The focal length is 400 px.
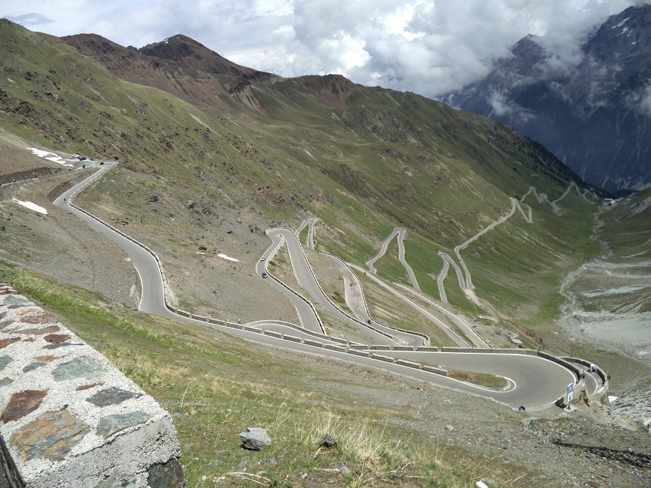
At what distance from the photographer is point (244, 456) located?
9.69m

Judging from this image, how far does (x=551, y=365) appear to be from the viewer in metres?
46.4

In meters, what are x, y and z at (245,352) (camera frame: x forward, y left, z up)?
(30.03, 5.93, -8.06)

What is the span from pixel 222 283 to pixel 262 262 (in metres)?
20.4

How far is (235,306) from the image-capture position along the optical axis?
48.8m

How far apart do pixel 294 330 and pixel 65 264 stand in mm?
24555

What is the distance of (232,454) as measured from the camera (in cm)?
984

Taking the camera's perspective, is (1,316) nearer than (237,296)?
Yes

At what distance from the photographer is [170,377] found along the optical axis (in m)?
16.3

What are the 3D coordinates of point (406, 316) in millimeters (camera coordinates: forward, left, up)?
(75375, -15125, -13464)

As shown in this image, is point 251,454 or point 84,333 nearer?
point 251,454

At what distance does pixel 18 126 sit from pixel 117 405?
310ft

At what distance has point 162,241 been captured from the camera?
2292 inches

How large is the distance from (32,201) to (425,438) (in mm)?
56158

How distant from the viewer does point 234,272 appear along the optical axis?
59.2 metres

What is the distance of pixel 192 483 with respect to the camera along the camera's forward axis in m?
7.70

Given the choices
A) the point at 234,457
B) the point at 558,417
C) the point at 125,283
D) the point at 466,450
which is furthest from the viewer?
the point at 125,283

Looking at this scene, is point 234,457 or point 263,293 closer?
point 234,457

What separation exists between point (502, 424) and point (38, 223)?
49203mm

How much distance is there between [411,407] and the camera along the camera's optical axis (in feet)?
86.3

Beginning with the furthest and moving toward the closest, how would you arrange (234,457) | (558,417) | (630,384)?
1. (630,384)
2. (558,417)
3. (234,457)

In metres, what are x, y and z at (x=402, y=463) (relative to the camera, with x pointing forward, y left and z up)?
(9.91, -1.88, -5.39)

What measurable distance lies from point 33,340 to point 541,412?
37223 mm
